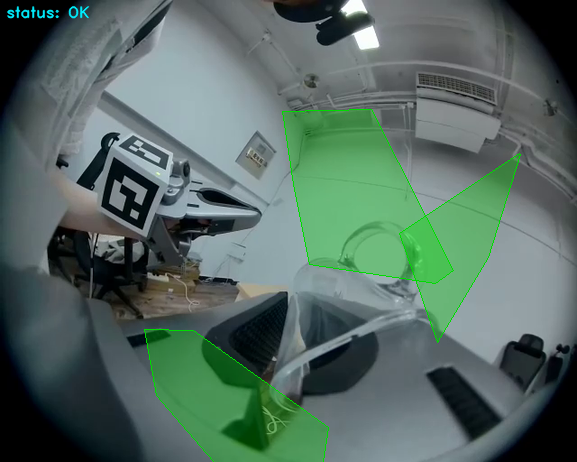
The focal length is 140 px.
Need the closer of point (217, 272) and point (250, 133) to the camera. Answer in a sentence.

Point (217, 272) and point (250, 133) differ in depth, and the closer of them is point (250, 133).

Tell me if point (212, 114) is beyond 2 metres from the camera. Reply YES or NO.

NO.

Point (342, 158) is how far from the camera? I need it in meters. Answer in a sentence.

The image puts point (342, 158) at a depth of 1.73 metres.

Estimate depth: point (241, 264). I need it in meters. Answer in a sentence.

The depth of point (241, 264) is 2.05 metres.

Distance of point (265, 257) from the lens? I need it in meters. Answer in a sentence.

The depth of point (265, 257) is 1.89 metres.

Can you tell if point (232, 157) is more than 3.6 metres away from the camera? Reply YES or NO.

NO.

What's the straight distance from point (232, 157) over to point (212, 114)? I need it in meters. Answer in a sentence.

The direct distance between point (232, 157) and point (212, 114) works out to 0.56 metres.

